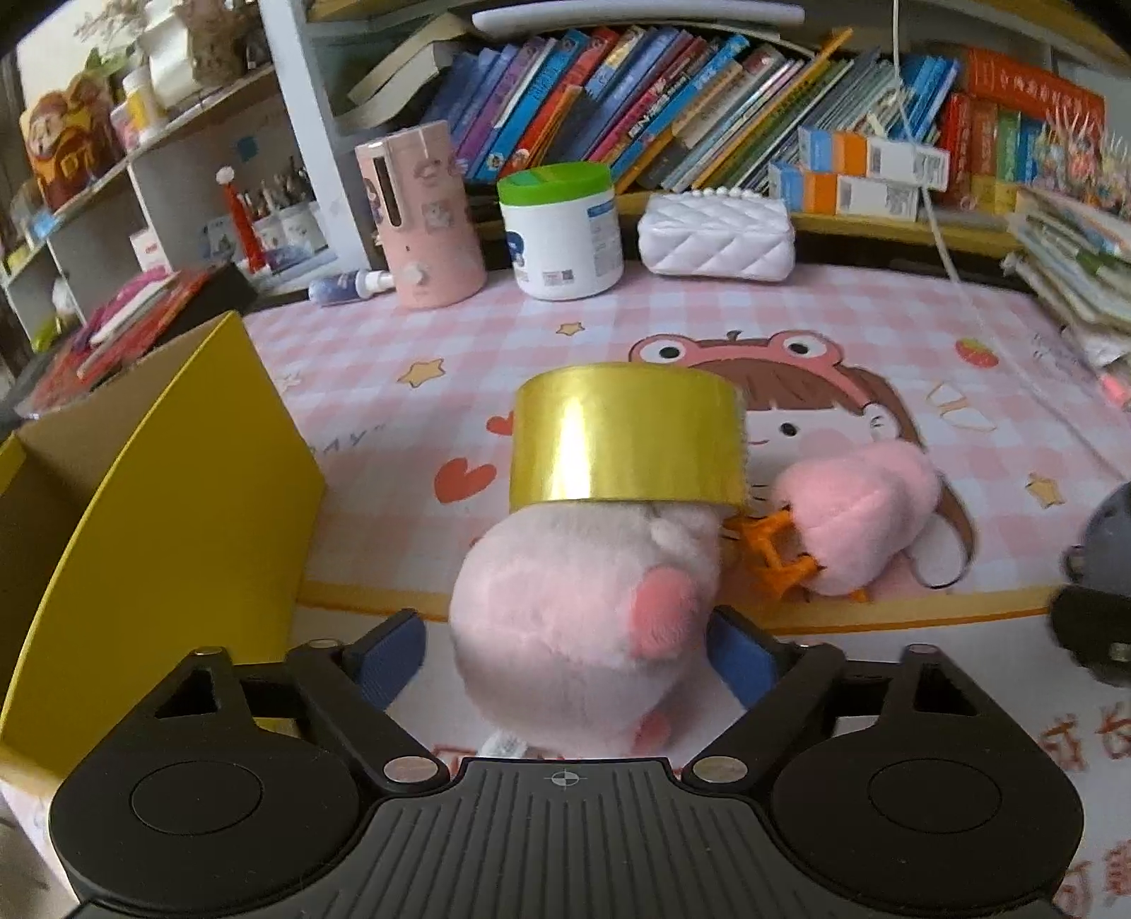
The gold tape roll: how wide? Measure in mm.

42 mm

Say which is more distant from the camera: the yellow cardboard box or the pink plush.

the yellow cardboard box

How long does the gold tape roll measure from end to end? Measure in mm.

77 mm

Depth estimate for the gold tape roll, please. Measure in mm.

151 mm

